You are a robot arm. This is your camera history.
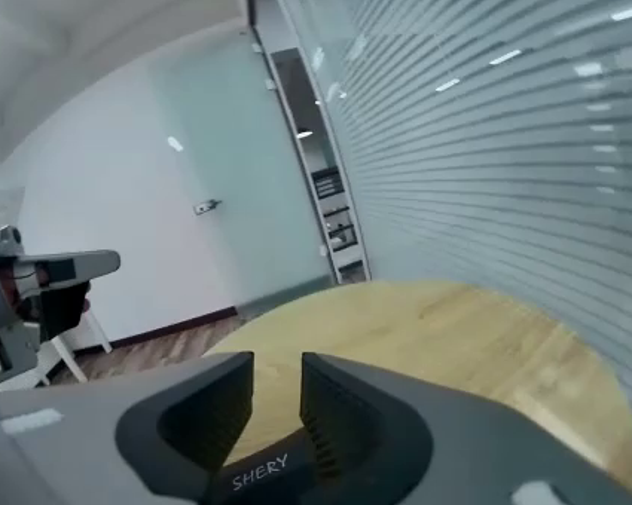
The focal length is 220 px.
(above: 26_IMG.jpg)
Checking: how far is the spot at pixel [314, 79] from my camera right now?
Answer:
0.71 m.
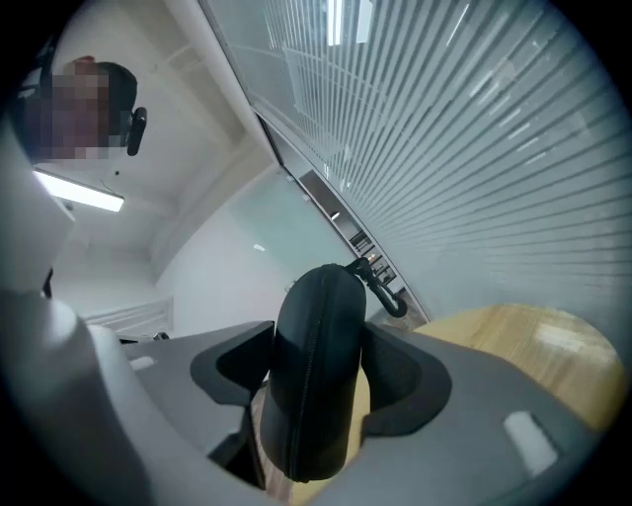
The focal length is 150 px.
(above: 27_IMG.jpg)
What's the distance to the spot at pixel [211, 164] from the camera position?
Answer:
2.01 m.
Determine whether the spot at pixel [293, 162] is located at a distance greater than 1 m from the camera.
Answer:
Yes.
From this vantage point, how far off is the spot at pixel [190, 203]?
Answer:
2.01 m.
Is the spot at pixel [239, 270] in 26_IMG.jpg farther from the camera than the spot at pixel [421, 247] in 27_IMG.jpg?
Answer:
Yes.
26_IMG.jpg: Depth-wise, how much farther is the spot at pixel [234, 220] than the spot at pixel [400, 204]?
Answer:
1.07 m.
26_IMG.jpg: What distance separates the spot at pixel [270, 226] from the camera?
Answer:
1.73 m.
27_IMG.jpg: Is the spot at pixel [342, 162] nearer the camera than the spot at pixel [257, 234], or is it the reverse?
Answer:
The spot at pixel [342, 162].
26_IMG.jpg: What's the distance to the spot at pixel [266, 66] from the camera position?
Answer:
1.38 m.
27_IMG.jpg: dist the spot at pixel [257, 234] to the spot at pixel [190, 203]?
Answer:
1.56 m.
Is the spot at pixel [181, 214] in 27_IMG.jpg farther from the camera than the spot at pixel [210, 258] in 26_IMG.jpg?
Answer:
Yes.
